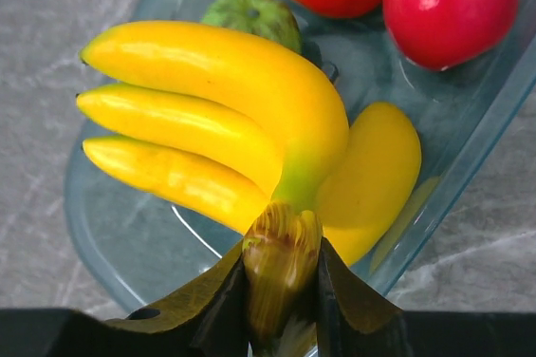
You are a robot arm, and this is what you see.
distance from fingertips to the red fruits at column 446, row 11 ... 0.16 m.
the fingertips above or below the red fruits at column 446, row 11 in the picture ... Below.
